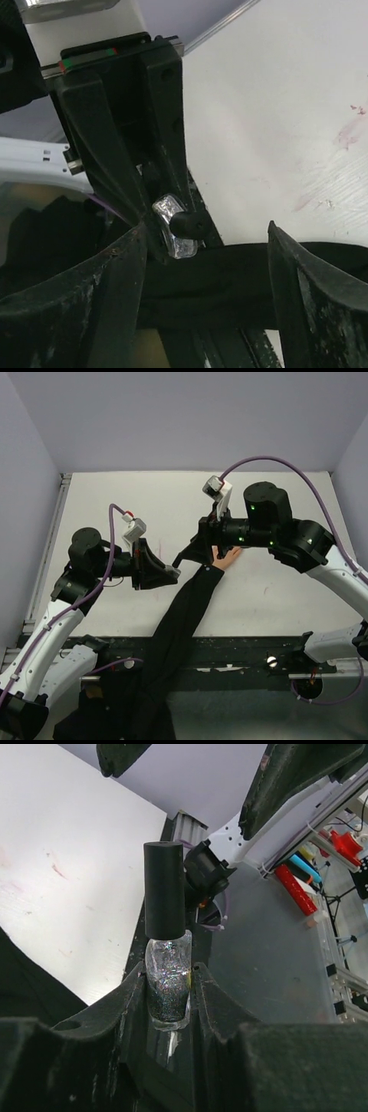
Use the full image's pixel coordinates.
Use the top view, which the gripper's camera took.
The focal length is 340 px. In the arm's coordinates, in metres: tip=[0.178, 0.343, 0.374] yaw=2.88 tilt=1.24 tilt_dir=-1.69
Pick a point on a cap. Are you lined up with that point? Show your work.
Cap: pixel (183, 248)
Where the gripper would land if lowered straight down: (314, 281)
Offset right in the image ≈ -0.033 m
Offset up in the image ≈ 0.001 m
Image right, in the arm's axes = (cos(yaw), sin(yaw)) = (cos(2.88), sin(2.88)) = (-0.966, 0.259)
Image up, in the arm's axes = (-sin(yaw), cos(yaw)) = (-0.259, -0.966)
Move = offset right × image right + offset up × image up = -0.033 × (-0.966, 0.259) + 0.001 × (-0.259, -0.966) = (0.032, -0.010) m
New position = tip + move = (0.178, 0.343) + (0.032, -0.010) = (0.210, 0.333) m
Length of the move = √(0.032² + (-0.010)²) = 0.034 m
Lined up (within 0.02 m)? 0.034 ≥ 0.02, so no
